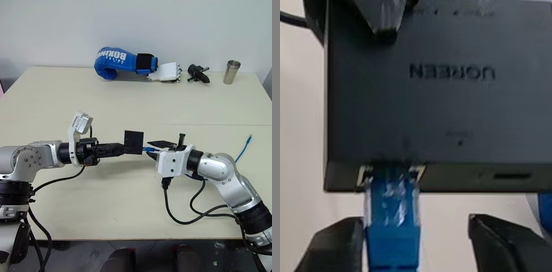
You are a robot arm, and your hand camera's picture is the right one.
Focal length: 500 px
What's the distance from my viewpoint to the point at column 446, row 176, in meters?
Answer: 0.114 m
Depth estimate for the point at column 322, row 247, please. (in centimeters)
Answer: 8.1 cm
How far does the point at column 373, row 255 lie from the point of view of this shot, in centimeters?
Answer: 10.1 cm
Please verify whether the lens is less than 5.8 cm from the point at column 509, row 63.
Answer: No
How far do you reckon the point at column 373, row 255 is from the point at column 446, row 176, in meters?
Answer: 0.025 m
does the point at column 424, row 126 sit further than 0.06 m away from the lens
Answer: Yes
